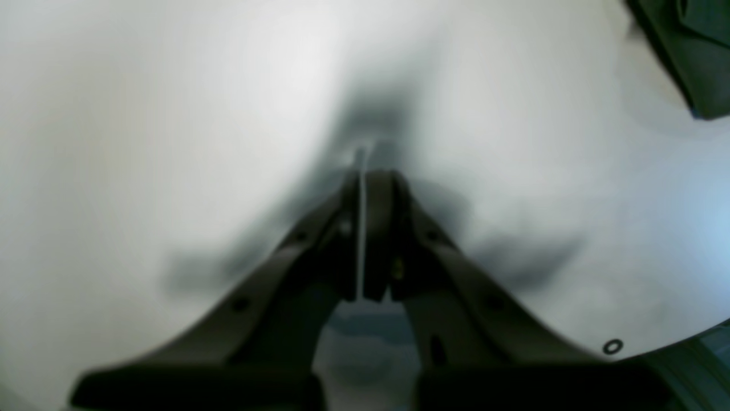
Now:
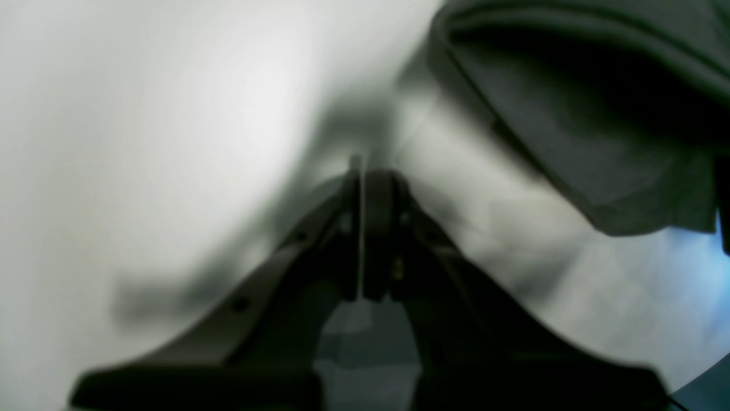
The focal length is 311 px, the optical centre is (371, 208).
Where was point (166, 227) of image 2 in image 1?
[263, 76]
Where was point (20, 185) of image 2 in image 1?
[133, 23]
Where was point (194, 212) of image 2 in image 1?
[290, 60]
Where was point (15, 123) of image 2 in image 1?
out of view
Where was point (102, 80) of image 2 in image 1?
out of view
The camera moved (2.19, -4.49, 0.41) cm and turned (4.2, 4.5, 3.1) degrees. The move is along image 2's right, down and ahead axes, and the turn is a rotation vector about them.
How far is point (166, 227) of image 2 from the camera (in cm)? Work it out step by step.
In image 1: (263, 76)
Lens distortion: small
Corrected for the turn = (263, 76) rotated by (-4.2, -4.5, -3.1) degrees = (232, 105)
Disparity in y = 105 - 227 = -122 px
Pixels from centre = 105 - 208 = -103 px
Depth = (focal length × move down - pixels from centre × move ahead) / disparity = (311 × (-4.49) - (-103) × 0.41) / (-122) = (-1396.39 - (-42.23)) / (-122) = -1354.16 / (-122) = 11.1 cm
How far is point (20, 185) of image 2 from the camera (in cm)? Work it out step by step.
In image 1: (133, 23)
Lens distortion: too large to triangulate
Estimated depth ≈ 10.1 cm
